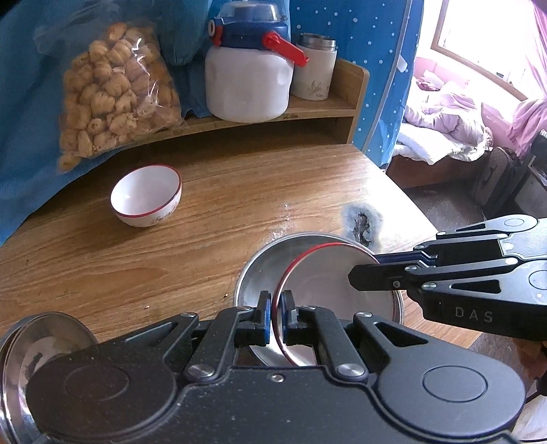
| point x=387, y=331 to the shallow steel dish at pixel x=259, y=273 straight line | 11.8 centimetres |
